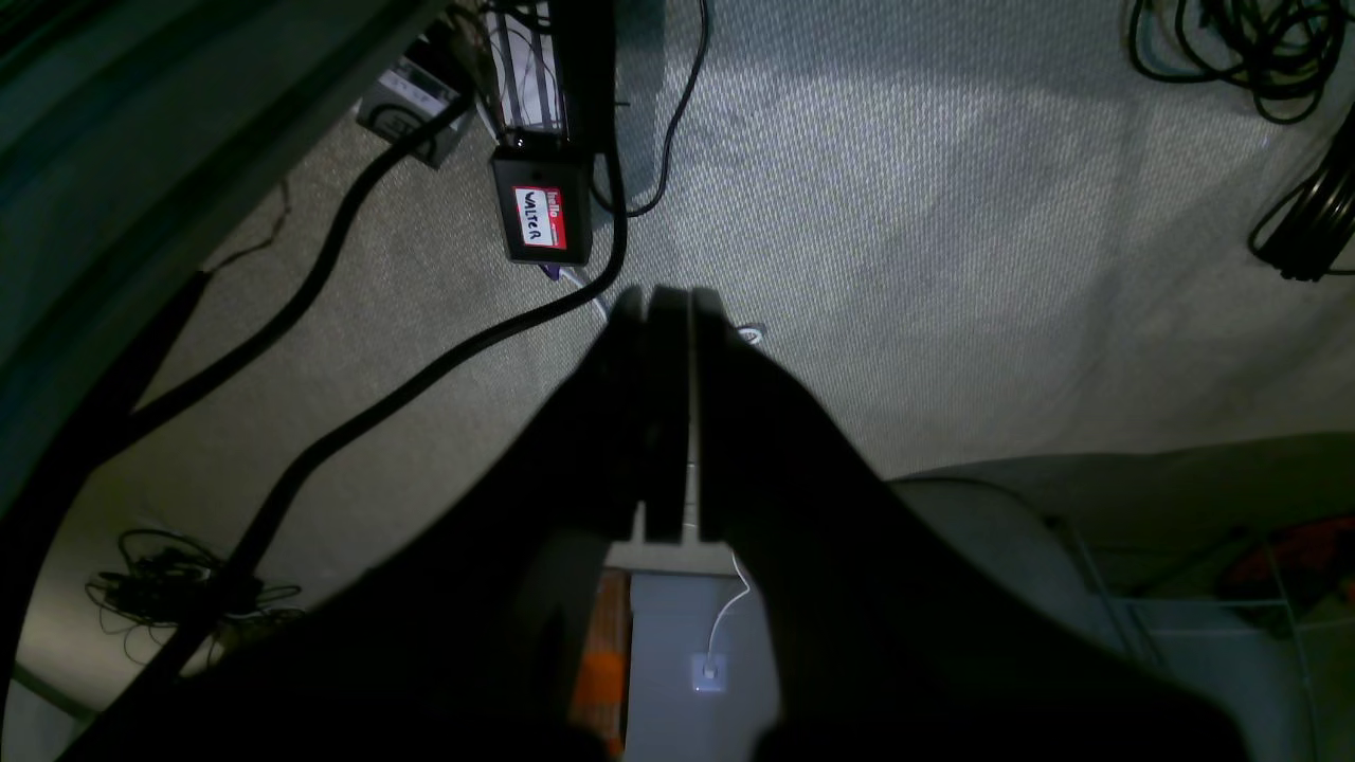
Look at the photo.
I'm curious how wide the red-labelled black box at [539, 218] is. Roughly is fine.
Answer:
0.10m.
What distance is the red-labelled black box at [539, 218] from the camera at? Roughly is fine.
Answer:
0.63m.
